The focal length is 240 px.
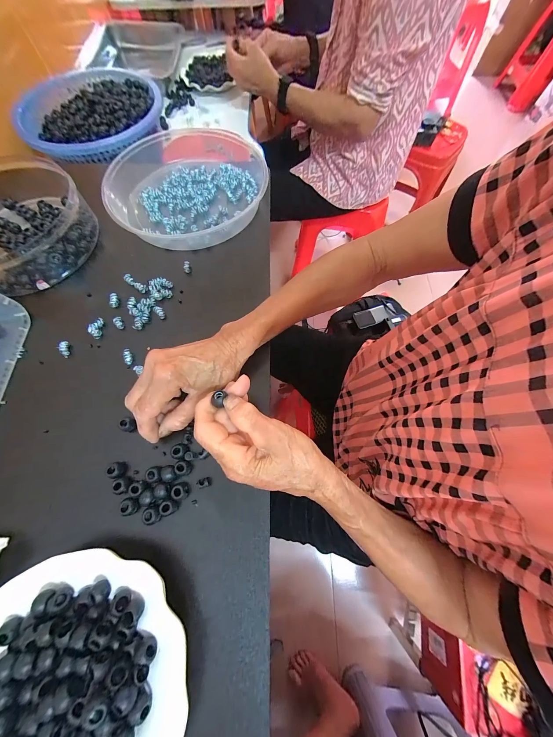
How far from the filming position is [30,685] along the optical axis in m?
0.179

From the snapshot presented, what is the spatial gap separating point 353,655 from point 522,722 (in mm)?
460

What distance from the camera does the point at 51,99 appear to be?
559 millimetres

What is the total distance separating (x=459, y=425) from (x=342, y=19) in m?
0.803

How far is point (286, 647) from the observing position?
0.774 metres

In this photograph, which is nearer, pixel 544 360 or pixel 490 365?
pixel 544 360

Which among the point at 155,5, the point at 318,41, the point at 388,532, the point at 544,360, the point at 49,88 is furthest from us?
the point at 155,5

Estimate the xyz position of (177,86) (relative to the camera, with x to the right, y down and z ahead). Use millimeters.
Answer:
(-283, -805, 699)

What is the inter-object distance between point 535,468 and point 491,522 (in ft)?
0.192

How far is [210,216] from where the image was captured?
371mm

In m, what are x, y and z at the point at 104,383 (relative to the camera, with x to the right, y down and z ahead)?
(-0.229, 0.020, 0.326)

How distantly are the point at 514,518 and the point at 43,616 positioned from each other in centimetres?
34.8

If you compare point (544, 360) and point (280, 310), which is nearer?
point (544, 360)

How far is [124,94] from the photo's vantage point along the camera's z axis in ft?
1.650

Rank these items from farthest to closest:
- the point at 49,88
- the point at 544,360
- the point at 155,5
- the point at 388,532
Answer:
the point at 155,5 → the point at 49,88 → the point at 388,532 → the point at 544,360

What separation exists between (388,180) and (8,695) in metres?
1.052

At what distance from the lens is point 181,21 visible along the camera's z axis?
2.622ft

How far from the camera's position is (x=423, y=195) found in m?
1.040

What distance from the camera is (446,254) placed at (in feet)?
0.820

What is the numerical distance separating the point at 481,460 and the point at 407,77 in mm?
751

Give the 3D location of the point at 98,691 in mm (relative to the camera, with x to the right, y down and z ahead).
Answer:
(-123, 225, 170)

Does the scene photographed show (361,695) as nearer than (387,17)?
No

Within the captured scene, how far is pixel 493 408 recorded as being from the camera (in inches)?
6.20
